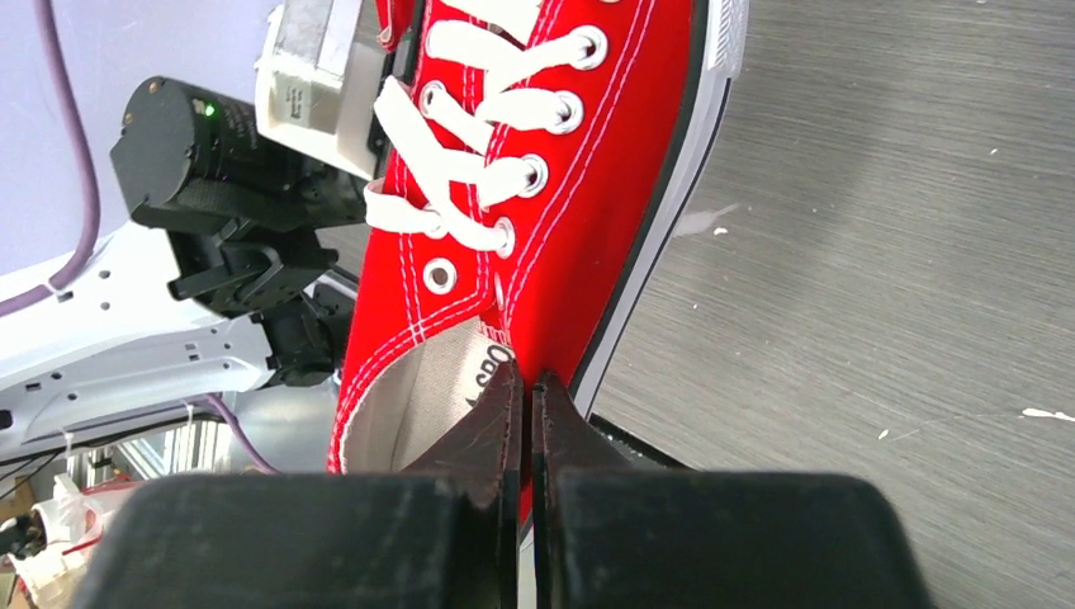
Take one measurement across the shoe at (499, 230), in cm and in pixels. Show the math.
Real span ~ 7.9 cm
Edge pixels: (367, 213), (659, 251)
Span in pixels = sqrt((659 - 367)**2 + (251 - 213)**2) = 294 px
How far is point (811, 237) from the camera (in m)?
0.394
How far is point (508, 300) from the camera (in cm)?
12.7
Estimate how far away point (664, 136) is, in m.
0.136
